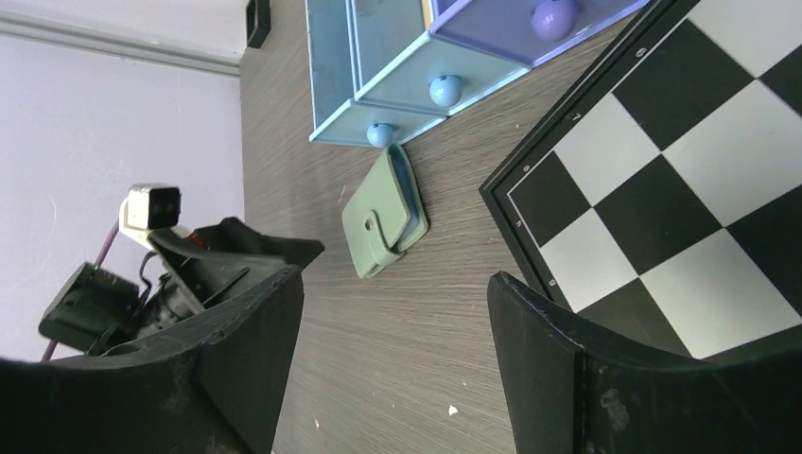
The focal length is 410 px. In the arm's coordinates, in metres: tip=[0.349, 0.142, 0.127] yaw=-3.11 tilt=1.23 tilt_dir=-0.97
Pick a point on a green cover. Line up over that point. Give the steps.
Green cover: at (385, 222)
Where the gripper would land: (553, 267)
Error right in the image: about -0.153 m
Error up in the image: about 0.028 m
Image right, in the arm's axes = (cos(yaw), sin(yaw)) = (cos(-3.11), sin(-3.11)) = (-1.000, -0.032)
Image up, in the arm's axes = (-sin(yaw), cos(yaw)) = (0.032, -1.000)
Move = error right * image right + error up * image up = -0.153 * (-1.000, -0.032) + 0.028 * (0.032, -1.000) = (0.154, -0.023) m
New position = tip + move = (0.349, 0.142) + (0.154, -0.023) = (0.503, 0.119) m
Distance to move = sqrt(0.154^2 + (-0.023)^2) = 0.156 m
Already lined up (within 0.02 m)? 0.156 >= 0.02, so no
